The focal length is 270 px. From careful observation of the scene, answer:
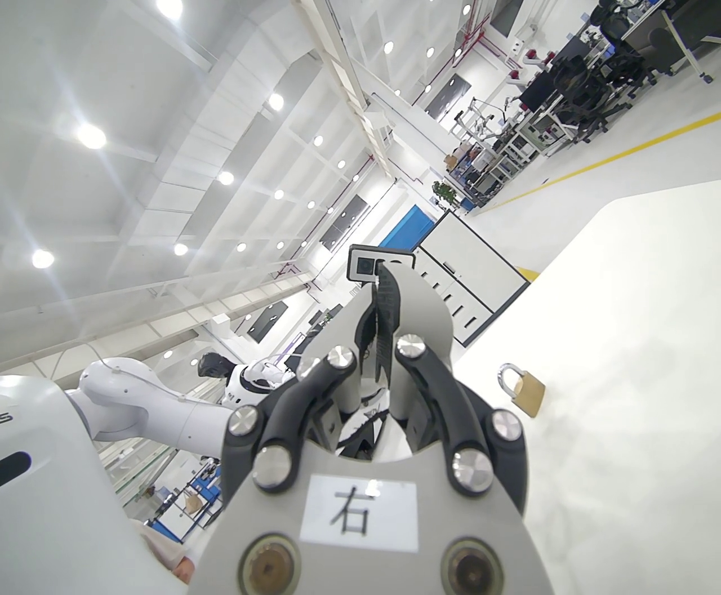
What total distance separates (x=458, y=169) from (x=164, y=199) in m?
5.05

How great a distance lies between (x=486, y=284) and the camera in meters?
1.97

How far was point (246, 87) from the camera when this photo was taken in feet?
10.94

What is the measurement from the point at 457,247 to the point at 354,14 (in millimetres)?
4180

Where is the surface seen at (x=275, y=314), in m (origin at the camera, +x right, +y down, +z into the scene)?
(-2.107, 0.678, 6.218)

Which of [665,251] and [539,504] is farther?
[665,251]

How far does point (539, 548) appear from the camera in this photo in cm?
21.1

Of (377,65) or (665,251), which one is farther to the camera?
(377,65)

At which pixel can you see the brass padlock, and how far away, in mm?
[523, 391], 320 mm

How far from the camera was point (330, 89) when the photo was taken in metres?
4.65

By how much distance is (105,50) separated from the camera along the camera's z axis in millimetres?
2184

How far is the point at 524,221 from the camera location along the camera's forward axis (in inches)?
127.91

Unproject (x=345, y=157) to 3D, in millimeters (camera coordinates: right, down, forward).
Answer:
(-474, -2858, 6013)

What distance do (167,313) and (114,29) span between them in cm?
397.6

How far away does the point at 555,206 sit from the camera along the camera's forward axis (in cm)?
280.8

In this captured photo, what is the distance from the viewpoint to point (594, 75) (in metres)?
3.03

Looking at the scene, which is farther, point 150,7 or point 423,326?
point 150,7

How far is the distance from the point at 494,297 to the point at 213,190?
419.5 cm
